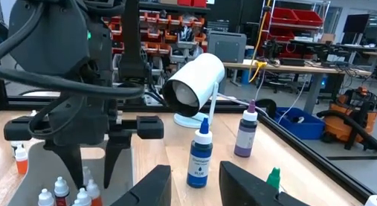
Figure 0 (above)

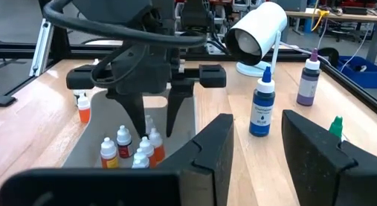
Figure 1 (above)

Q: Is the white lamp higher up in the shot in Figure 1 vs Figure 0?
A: yes
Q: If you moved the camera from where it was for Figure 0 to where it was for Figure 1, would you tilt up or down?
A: down
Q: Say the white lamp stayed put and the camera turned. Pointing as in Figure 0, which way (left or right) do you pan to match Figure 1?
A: left
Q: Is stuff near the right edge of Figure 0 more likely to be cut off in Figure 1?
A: yes
